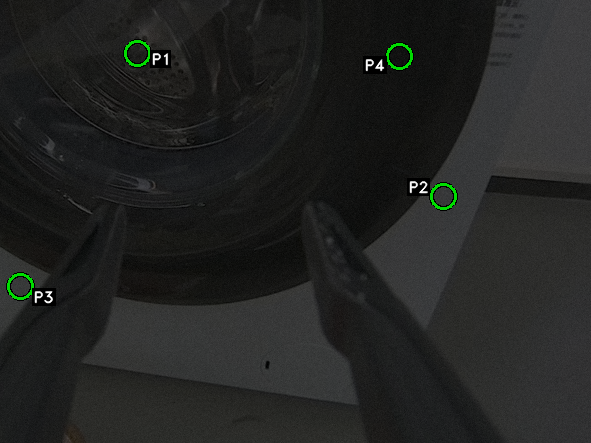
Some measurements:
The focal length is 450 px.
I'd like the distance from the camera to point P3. 50.7 centimetres.
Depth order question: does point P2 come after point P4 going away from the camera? Yes.
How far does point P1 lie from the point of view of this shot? 37.2 centimetres.
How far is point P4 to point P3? 48.8 centimetres.
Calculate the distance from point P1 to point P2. 29.1 centimetres.
